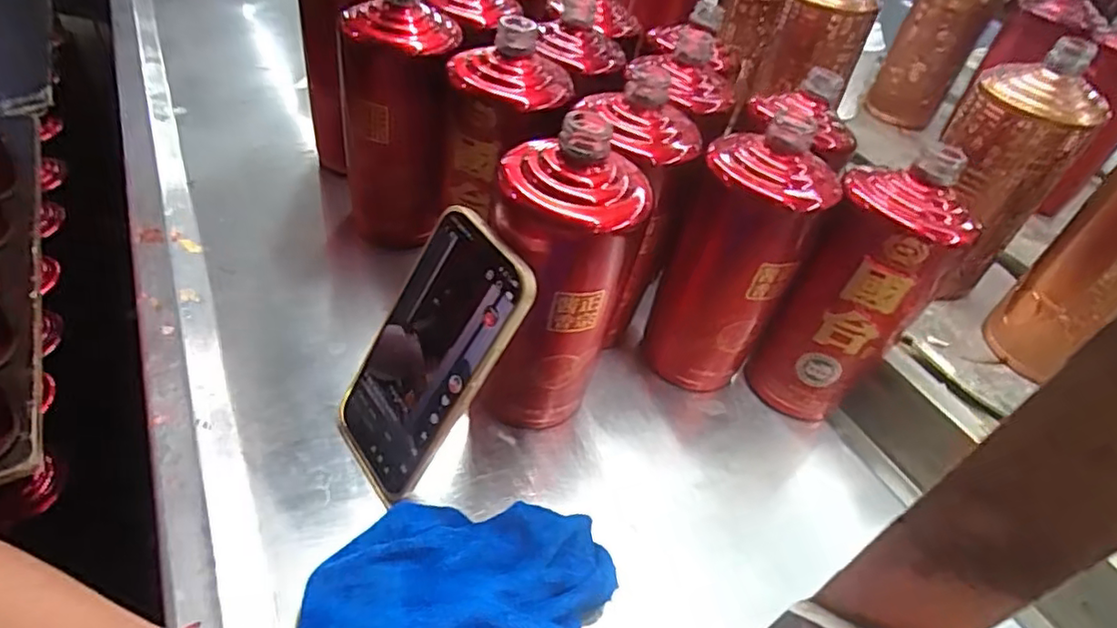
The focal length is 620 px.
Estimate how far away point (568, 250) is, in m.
0.332
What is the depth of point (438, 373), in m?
0.341
